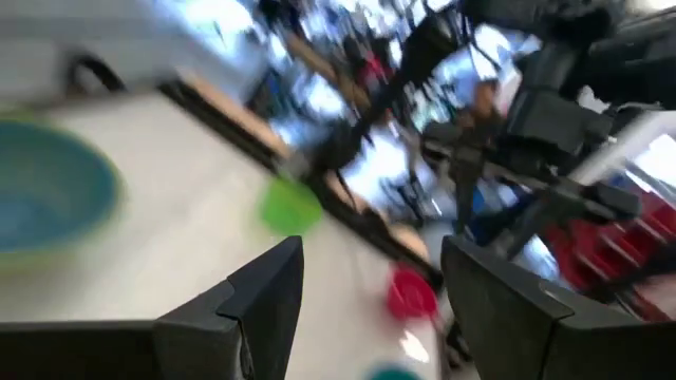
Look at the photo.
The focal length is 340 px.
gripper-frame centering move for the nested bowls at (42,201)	32.4 centimetres left, 7.4 centimetres down.
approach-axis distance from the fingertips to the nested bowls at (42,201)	23.3 centimetres.
